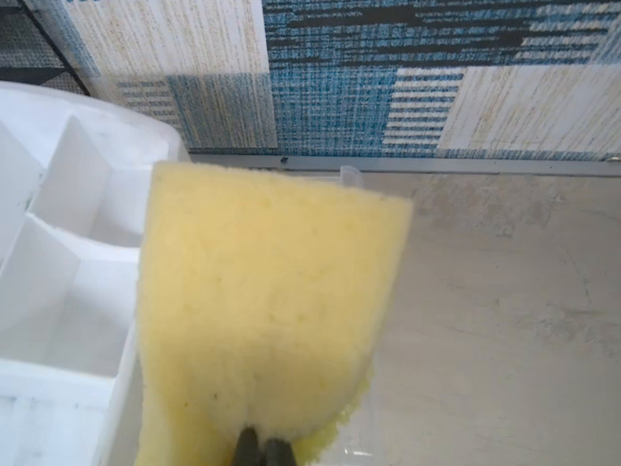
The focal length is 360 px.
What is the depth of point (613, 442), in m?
0.31
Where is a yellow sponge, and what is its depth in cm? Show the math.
Location: (271, 276)
Endpoints: (139, 365), (360, 397)
Span in the image = √((360 − 139)² + (397 − 365)²) = 223 px
True span ≈ 6.1 cm
Depth = focal length × true span ÷ span in the image = 360 × 6.1 ÷ 223 = 9.8 cm
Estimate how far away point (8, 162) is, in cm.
20.9
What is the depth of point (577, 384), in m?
0.33
